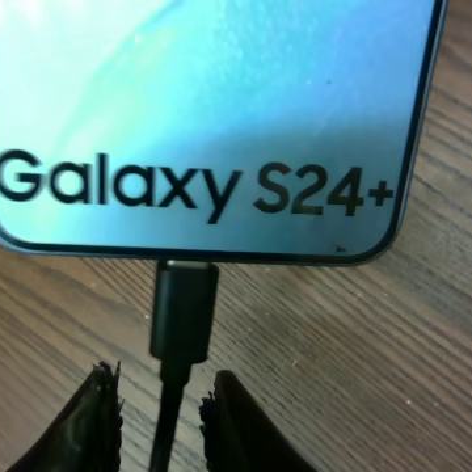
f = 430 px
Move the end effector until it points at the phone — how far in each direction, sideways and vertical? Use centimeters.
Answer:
right by 0.3 centimetres and up by 6.1 centimetres
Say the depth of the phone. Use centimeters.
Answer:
approx. 5.6 centimetres
